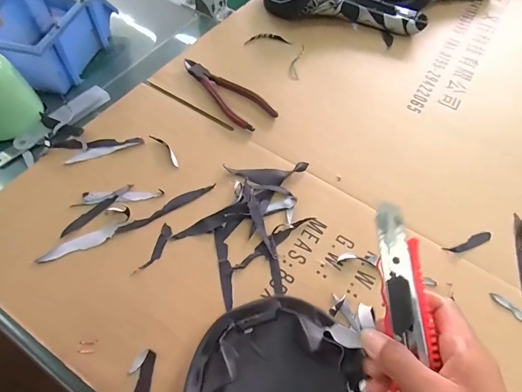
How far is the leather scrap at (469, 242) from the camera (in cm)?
35.5
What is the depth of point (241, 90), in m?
0.44
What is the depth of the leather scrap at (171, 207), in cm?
36.1
